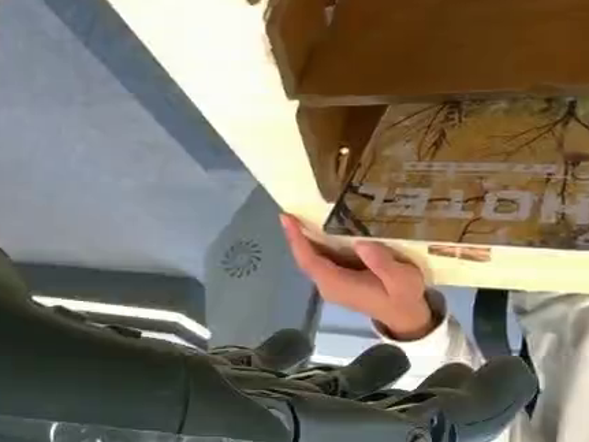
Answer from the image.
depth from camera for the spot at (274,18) about 15.0 cm
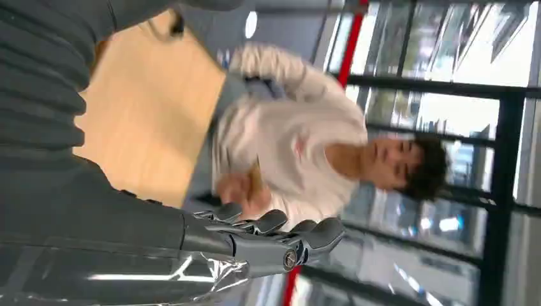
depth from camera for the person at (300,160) about 99.4 cm
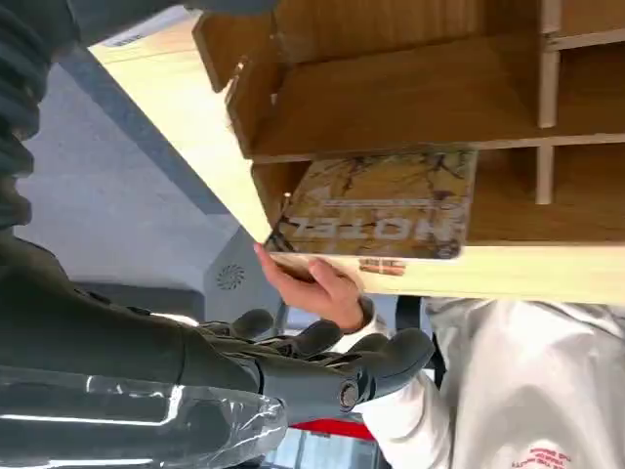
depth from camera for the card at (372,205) about 12.1 cm
